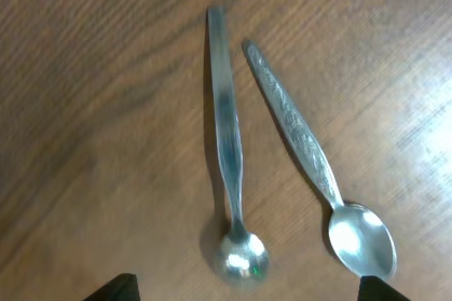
From the fingertips, the distance to the metal spoon near (358,231) comes to ten centimetres.
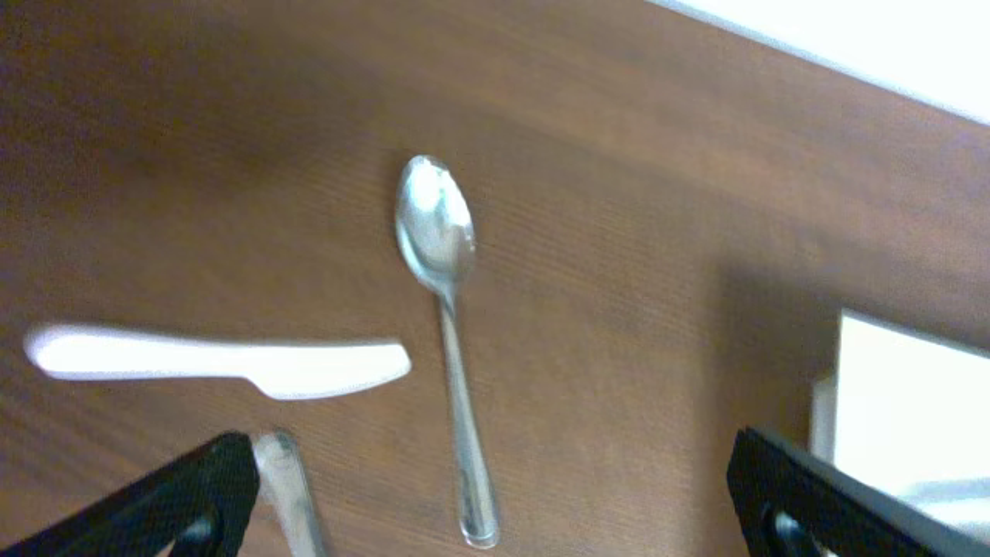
From the fingertips, the distance to the white plastic knife near (81,353) comes to twenty-five centimetres.
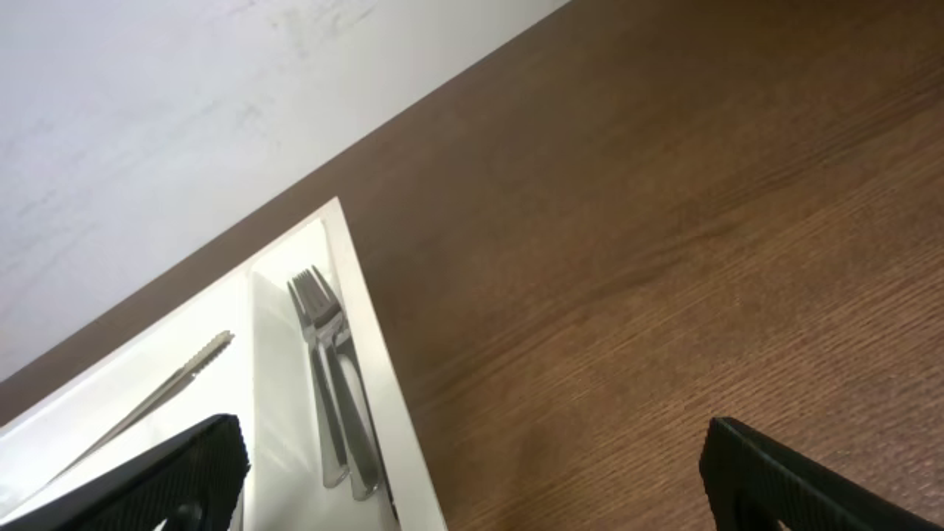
From the fingertips, the distance to the fork near (316,295) comes to thirty centimetres.
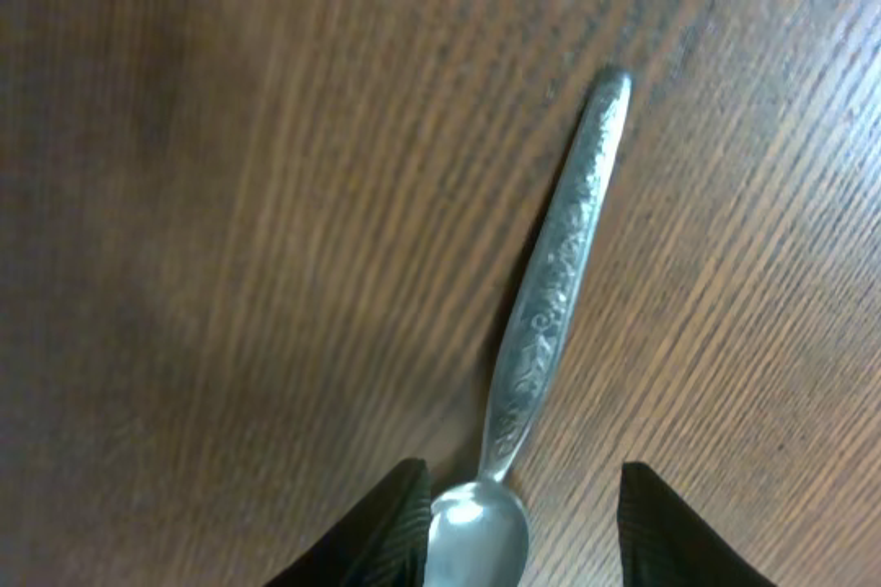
From the fingertips, the distance to the metal spoon comes to four centimetres.
